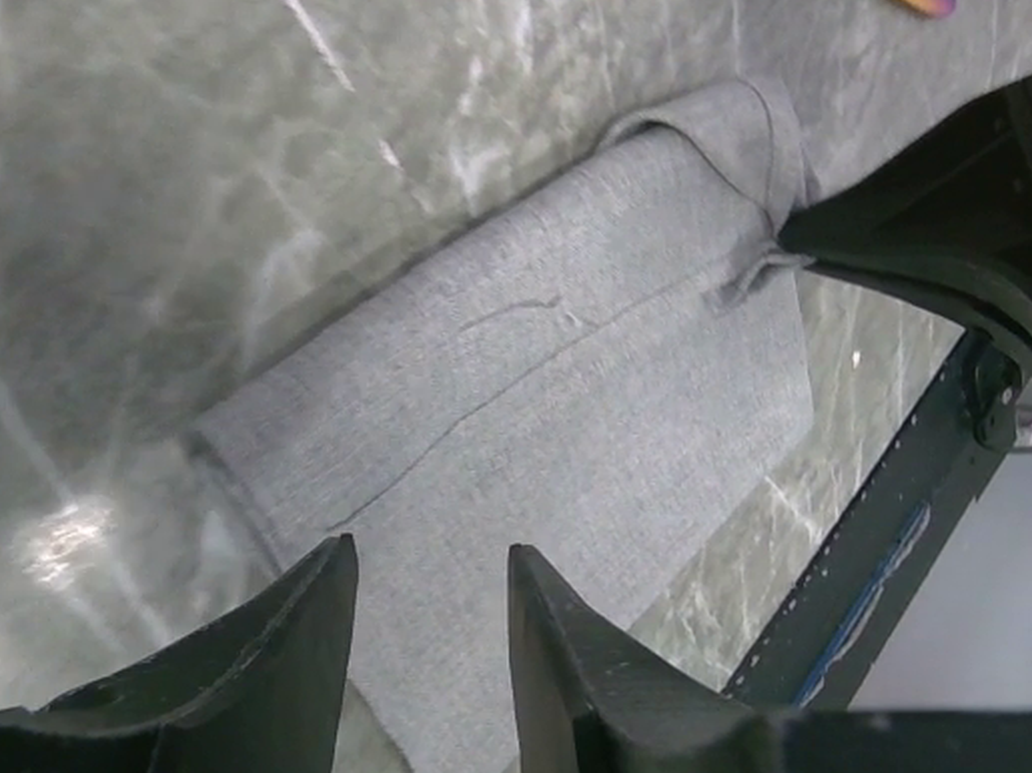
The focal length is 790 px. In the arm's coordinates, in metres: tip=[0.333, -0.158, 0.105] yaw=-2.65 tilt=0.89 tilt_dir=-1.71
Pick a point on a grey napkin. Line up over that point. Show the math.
Grey napkin: pixel (580, 381)
Going straight down, the gripper lands at: (251, 475)
Error right in the image ~ 0.125 m
Error up in the image ~ 0.021 m
Image right, in the arm's axes = (cos(yaw), sin(yaw)) = (cos(-2.65), sin(-2.65)) = (-0.882, -0.472)
Image up, in the arm's axes = (-sin(yaw), cos(yaw)) = (0.472, -0.882)
Move = error right * image right + error up * image up = 0.125 * (-0.882, -0.472) + 0.021 * (0.472, -0.882) = (-0.100, -0.078) m
New position = tip + move = (0.333, -0.158) + (-0.100, -0.078) = (0.233, -0.236) m
Length of the move = sqrt((-0.100)**2 + (-0.078)**2) = 0.127 m
Lined up before moving (within 0.02 m)? 0.127 >= 0.02, so no
